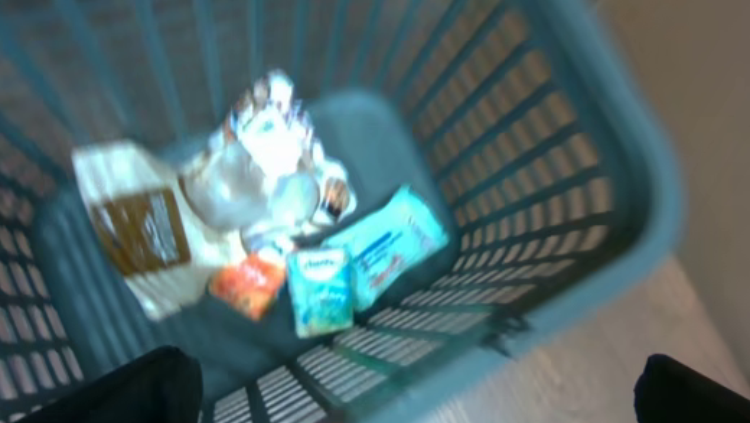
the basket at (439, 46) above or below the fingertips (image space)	above
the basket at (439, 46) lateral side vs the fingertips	right
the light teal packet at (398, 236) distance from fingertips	37.6cm
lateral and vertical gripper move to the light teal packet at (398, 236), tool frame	left: 1.6cm; down: 15.9cm
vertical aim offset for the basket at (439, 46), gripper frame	up: 2.0cm
